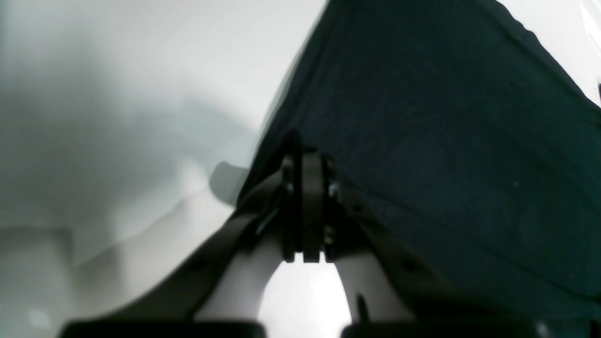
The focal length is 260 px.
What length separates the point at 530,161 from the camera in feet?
0.95

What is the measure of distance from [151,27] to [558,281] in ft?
1.51

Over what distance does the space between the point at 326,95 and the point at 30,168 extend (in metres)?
0.19

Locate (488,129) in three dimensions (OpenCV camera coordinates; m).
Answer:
(0.196, -0.045, 0.272)

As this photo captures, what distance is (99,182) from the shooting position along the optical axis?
0.15 meters

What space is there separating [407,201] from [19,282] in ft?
0.85

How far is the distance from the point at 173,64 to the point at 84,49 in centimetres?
5.0

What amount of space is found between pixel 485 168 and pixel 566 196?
14.4cm

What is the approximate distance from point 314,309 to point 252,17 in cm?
22.2

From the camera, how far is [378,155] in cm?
22.1

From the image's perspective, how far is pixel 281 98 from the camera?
19.5 cm

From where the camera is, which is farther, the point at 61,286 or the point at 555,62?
the point at 555,62

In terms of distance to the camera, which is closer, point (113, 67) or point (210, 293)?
point (210, 293)

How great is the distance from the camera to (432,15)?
26.6 centimetres

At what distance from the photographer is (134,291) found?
0.14 meters

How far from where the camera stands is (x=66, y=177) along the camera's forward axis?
141 millimetres

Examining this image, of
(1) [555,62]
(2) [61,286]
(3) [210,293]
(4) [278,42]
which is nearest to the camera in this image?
(3) [210,293]

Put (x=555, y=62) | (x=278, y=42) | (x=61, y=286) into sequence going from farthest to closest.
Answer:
(x=555, y=62), (x=278, y=42), (x=61, y=286)

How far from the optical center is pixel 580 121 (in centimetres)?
33.9

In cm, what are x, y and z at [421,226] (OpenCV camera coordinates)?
(10.3, 4.9, 22.5)

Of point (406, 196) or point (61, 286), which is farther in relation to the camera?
point (406, 196)

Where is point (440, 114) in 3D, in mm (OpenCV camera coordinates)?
(133, -56, 252)

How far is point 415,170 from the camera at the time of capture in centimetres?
23.2
